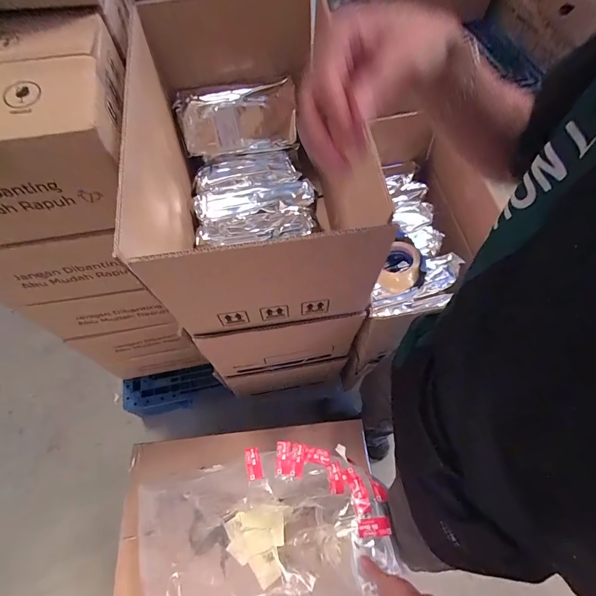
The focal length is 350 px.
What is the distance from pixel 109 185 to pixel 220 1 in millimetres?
410

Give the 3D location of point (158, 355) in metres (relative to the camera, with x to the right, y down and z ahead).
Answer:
(-0.424, 0.174, 1.068)

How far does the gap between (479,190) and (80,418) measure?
5.091 ft

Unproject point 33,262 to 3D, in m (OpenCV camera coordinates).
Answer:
(-0.451, -0.060, 0.599)

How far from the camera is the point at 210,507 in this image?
0.761 meters

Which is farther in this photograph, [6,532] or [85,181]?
[6,532]

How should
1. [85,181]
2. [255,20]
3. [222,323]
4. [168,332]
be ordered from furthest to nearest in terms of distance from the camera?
[168,332], [255,20], [222,323], [85,181]

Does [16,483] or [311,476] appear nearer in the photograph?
[311,476]

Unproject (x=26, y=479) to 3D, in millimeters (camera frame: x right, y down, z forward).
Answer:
(-954, 637, 1233)

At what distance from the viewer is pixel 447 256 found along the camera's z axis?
0.808m

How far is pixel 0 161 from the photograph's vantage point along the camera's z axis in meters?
0.429

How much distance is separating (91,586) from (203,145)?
1340 millimetres

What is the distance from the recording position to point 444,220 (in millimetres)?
865

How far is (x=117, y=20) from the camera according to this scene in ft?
1.846

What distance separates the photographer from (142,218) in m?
0.632

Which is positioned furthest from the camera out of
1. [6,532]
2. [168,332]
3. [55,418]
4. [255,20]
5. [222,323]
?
[55,418]

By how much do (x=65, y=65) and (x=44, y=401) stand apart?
4.393 ft

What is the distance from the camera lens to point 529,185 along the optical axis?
253 millimetres

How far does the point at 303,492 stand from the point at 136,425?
2.981ft

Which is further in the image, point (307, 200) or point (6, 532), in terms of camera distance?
point (6, 532)

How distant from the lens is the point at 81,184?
475 mm

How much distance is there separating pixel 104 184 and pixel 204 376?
33.81 inches

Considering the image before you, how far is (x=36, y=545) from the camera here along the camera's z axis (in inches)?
45.06
